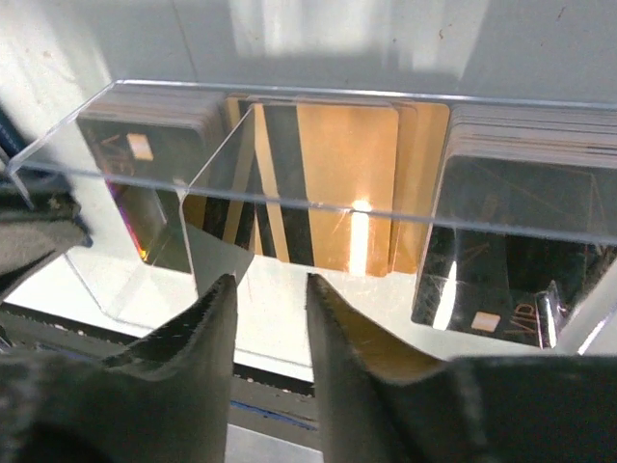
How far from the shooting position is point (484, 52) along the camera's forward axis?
131 mm

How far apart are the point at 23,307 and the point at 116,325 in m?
0.117

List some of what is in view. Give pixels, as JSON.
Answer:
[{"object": "clear plastic case", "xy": [535, 231]}, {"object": "thin orange-gold credit cards", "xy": [342, 183]}]

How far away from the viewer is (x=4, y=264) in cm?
14.3

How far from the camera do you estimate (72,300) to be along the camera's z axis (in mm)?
342

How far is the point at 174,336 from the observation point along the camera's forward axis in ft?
0.282

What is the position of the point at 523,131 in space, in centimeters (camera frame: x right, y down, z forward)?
(6.3, -2.9, 12.8)

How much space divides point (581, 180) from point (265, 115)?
0.102m

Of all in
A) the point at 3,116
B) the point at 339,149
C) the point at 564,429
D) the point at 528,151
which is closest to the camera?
the point at 564,429

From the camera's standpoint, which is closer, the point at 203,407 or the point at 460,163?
the point at 203,407

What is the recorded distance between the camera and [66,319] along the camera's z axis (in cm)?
37.8

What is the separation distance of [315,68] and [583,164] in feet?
0.284

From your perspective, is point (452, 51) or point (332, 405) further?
point (452, 51)

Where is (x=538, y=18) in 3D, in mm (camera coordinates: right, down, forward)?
(64, -60, 122)

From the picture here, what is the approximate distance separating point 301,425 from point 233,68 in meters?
0.337

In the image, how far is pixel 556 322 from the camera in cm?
16.3

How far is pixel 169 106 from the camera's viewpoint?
15.1cm

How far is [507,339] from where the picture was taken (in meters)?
0.175
